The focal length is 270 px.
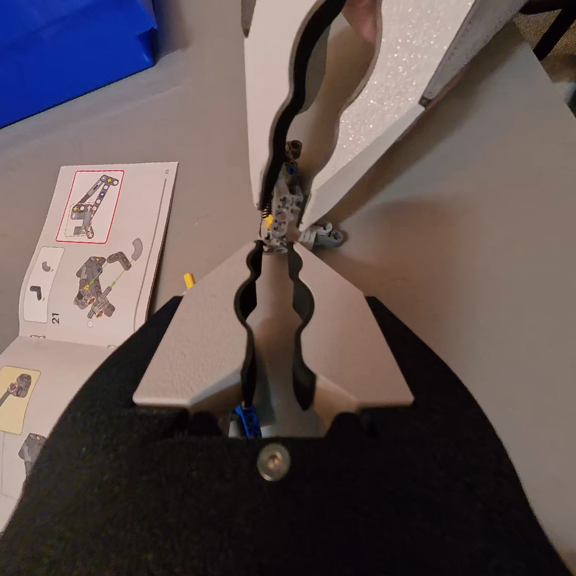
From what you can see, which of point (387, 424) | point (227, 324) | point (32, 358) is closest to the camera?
point (387, 424)

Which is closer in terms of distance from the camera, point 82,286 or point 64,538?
point 64,538

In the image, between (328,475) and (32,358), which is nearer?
(328,475)

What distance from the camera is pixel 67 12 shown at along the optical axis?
0.158 metres

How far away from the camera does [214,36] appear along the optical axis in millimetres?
203

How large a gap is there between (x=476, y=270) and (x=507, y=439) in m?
0.085

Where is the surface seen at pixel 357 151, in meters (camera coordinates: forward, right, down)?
(0.099, 0.025, -0.050)

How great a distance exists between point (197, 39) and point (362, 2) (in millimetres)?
157

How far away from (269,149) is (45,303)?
0.633 feet

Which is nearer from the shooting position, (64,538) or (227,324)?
(64,538)

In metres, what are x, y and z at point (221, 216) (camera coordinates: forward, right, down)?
(0.182, -0.045, -0.049)

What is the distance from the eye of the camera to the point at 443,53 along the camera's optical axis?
0.080 m

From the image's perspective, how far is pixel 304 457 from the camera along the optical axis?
5.3cm

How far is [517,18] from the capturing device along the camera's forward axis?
0.854 meters

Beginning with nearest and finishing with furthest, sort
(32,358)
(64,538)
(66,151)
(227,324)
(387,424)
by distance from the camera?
(64,538)
(387,424)
(227,324)
(32,358)
(66,151)

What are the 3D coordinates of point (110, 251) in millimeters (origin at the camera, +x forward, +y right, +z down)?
(188, -126, -26)

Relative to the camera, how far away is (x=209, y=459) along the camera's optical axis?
5.1 cm

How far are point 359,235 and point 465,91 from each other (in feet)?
0.366

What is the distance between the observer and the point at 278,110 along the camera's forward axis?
0.336 feet

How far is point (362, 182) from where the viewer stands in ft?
0.559

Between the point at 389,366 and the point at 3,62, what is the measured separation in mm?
305

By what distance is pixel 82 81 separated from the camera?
0.204 metres

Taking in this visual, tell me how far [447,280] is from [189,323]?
5.50 inches
